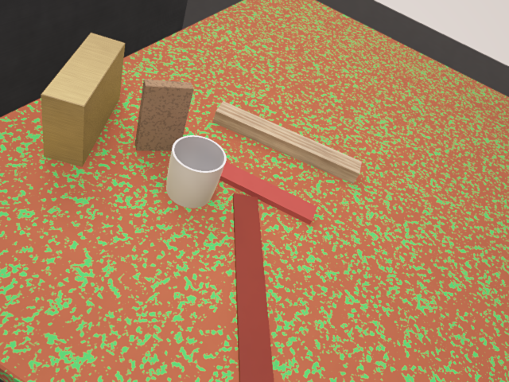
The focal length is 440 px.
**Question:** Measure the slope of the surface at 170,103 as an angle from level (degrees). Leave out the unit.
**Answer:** 90

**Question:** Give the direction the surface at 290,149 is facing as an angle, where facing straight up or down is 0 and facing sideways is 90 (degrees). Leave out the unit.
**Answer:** 89

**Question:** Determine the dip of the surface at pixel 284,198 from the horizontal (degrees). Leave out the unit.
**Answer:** 0

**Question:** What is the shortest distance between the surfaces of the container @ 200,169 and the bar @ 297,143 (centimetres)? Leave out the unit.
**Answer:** 12

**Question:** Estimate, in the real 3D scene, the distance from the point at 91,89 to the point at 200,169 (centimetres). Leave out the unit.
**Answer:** 16

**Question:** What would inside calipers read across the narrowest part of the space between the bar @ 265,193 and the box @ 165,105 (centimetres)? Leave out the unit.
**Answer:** 1

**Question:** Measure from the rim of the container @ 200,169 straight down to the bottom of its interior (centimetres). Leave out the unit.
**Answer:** 6

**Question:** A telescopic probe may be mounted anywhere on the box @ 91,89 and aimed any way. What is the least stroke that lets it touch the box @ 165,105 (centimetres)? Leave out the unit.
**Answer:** 5

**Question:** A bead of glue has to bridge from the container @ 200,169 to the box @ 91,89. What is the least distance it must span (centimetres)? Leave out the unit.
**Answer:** 10

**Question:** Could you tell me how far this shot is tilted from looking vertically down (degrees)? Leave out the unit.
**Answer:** 48

